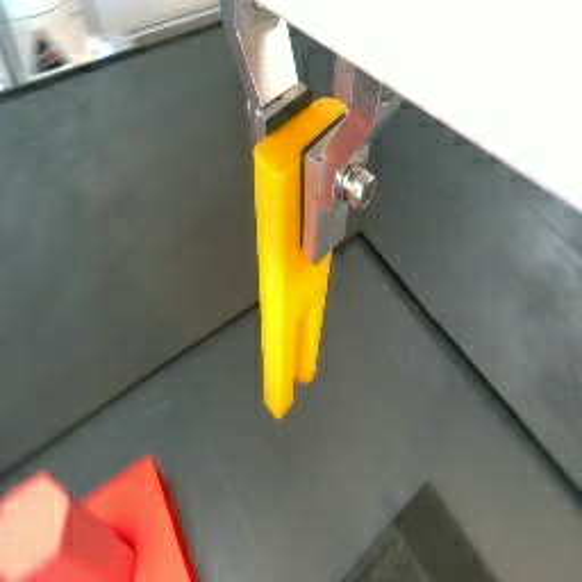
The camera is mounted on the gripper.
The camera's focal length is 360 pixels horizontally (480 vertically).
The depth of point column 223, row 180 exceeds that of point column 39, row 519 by 207 mm.
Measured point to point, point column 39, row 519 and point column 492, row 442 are 353 mm apart.
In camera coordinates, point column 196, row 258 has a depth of 354 mm.
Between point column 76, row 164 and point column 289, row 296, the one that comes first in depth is point column 289, row 296.
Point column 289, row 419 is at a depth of 335 mm.
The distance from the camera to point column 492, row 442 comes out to 331 mm.
